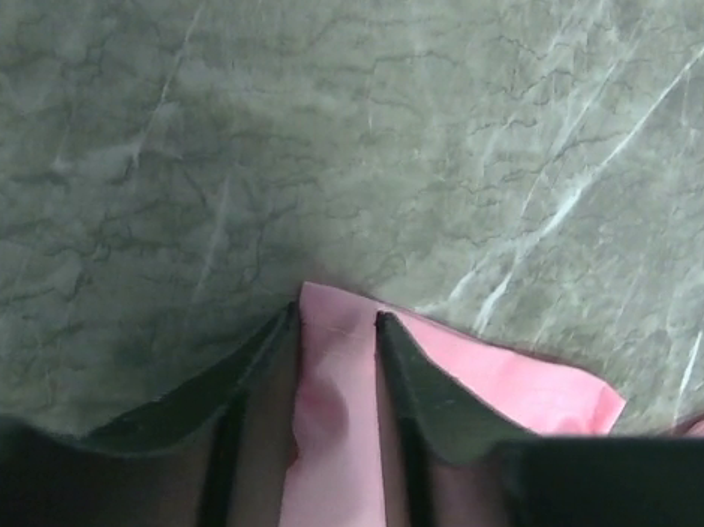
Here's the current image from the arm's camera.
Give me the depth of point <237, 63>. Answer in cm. In camera coordinates, point <237, 63> has a depth of 12.6 centimeters.
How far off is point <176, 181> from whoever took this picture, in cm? Looking through the camera, point <176, 181> is about 12.8 centimeters away.
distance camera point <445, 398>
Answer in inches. Point <445, 398> lies at roughly 3.5 inches from the camera.
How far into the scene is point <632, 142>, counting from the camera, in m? The depth of point <632, 142> is 0.199 meters.
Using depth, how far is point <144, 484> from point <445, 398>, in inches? The real-world distance between point <144, 484> and point <445, 398> is approximately 2.0 inches.
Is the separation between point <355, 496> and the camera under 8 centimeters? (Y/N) N.
